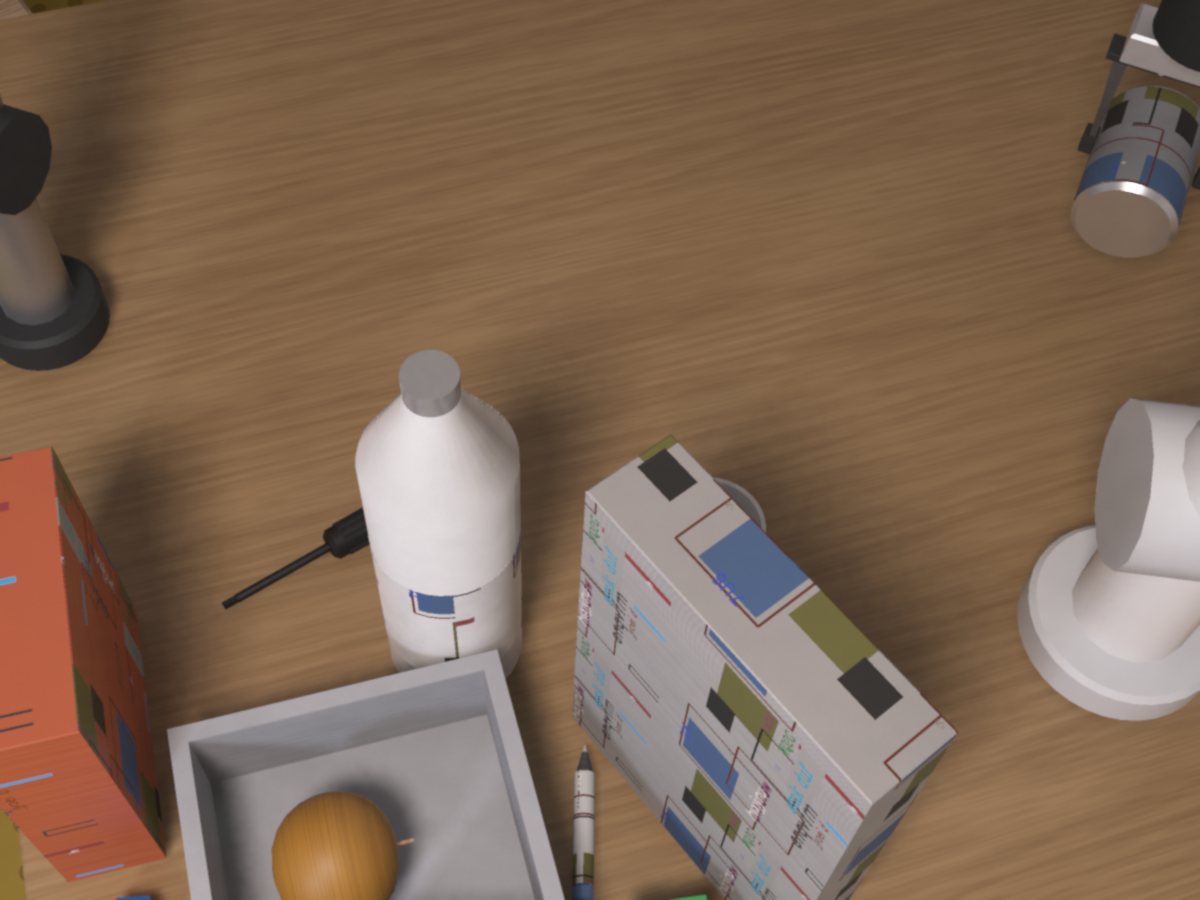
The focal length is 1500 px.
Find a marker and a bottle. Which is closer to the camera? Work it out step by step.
Marker: pixel (583, 830), depth ≈ 92.8 cm
Bottle: pixel (443, 519), depth ≈ 78.3 cm
Compare the depths: 78.3 < 92.8
Closer: bottle
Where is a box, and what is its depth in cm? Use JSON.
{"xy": [739, 690], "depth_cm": 71.0}
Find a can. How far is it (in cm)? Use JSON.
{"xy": [1138, 173], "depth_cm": 104.7}
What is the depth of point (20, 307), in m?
1.069
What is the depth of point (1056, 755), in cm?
98.0
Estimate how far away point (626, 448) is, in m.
1.091
